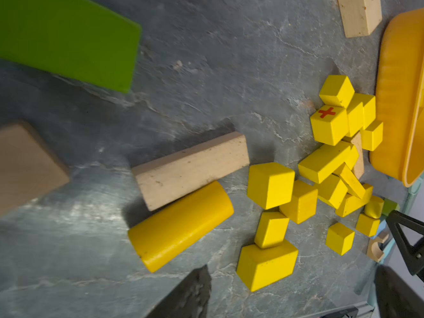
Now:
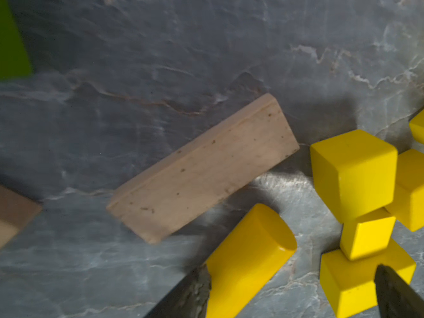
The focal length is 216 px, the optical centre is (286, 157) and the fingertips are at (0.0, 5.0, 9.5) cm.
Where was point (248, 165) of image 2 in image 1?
[222, 167]
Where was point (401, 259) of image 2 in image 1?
[290, 248]
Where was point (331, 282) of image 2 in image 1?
[249, 261]
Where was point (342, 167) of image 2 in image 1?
[270, 174]
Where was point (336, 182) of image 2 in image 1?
[267, 183]
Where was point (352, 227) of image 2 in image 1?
[266, 222]
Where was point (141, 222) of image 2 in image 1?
[151, 191]
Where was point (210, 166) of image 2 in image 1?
[204, 162]
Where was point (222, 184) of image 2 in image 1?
[206, 175]
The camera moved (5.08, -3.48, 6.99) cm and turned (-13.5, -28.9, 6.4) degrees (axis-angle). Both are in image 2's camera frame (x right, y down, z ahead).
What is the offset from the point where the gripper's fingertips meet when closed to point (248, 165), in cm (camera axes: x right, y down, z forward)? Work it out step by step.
In image 1: (222, 167)
Lens distortion: small
With the camera's turn undone = (222, 167) rotated by (13.5, 28.9, -6.4) degrees = (332, 116)
Disparity in x = 332 - 248 = 84 px
Pixels from centre = 332 - 286 = 46 px
Depth = (focal length * move right - pixels from centre * move ahead) / disparity = (216 * 5.08 - 46 * 6.99) / 84 = (1097.28 - 321.54) / 84 = 775.74 / 84 = 9.2 cm
Right of the camera = (x - centre x) * depth / focal length = (248 - 286) * 9.2 / 216 = -1.6 cm
Down from the camera = (y - centre y) * depth / focal length = (165 - 157) * 9.2 / 216 = 0.3 cm
From the fingertips = (right, down, depth) - fingertips = (-1.6, 0.3, 9.2) - (0.0, 5.0, 9.5) = (-1.6, -4.7, -0.3) cm
If I closed now, would that point be between the fingertips? no
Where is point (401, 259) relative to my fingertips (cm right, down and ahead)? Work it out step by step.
In image 1: (290, 248)
Lens distortion: small
With the camera's turn undone = (290, 248) rotated by (13.5, 28.9, -6.4) degrees = (415, 193)
Disparity in y = 193 - 259 = -66 px
Pixels from centre = 193 - 157 = 36 px
Depth = (focal length * move down - pixels from centre * move ahead) / disparity = (216 * (-3.48) - 36 * 6.99) / (-66) = (-751.68 - 251.64) / (-66) = -1003.32 / (-66) = 15.2 cm
Right of the camera ~ 8.1 cm
Down from the camera ~ 6.7 cm
From the fingertips = (right, down, depth) - fingertips = (8.1, 6.7, 15.2) - (0.0, 5.0, 9.5) = (8.1, 1.7, 5.7) cm
If I closed now, would that point be between the fingertips? no
